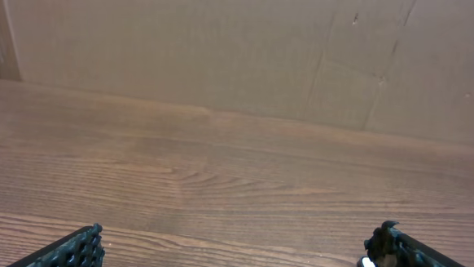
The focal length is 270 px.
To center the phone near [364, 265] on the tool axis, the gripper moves 152 mm to the right and 175 mm down.
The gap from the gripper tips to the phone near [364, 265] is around 268 mm.
